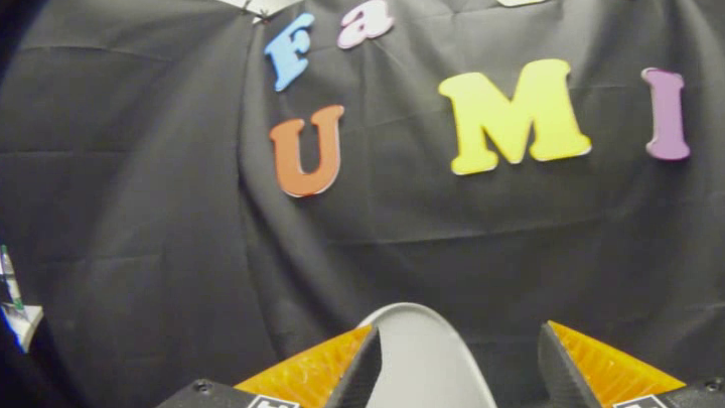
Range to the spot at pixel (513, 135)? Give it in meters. 0.785 meters
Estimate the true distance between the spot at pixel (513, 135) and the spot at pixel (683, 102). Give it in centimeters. 54.0 centimeters
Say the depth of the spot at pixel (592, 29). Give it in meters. 0.619 meters
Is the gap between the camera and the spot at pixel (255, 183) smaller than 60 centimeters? no
